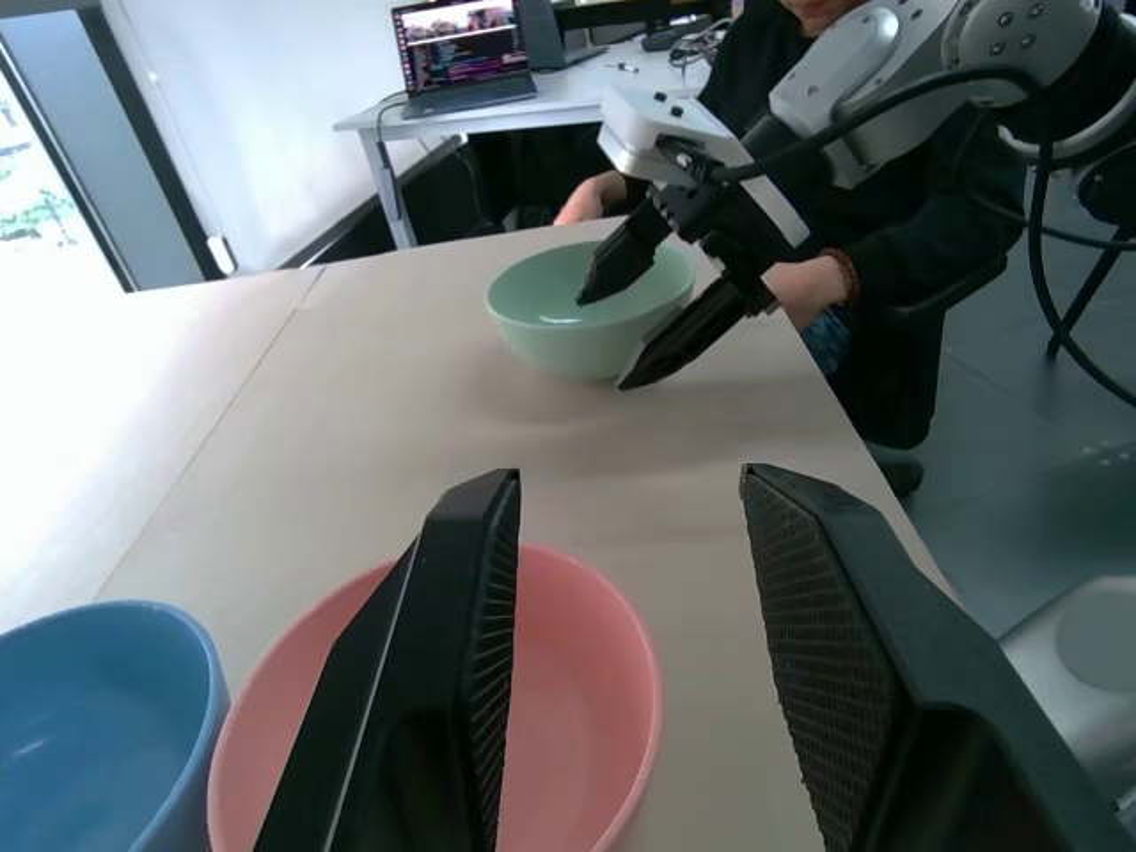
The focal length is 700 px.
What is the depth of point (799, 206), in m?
0.364
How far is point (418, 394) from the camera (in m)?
0.441
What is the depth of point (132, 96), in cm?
94.6
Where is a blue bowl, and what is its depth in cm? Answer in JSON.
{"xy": [112, 687], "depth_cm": 26.6}
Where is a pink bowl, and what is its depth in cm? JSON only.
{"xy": [581, 749], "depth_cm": 22.3}
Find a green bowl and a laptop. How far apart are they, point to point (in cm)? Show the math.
Green bowl: at (606, 350), depth: about 39.0 cm
Laptop: at (458, 45), depth: about 118.2 cm
Gap across the image: about 64.5 cm
Depth gap = 118.2 - 39.0 = 79.2 cm
Straight-line distance = sqrt(gap across the image^2 + depth gap^2) = sqrt(64.5^2 + 79.2^2) = 102.1 cm
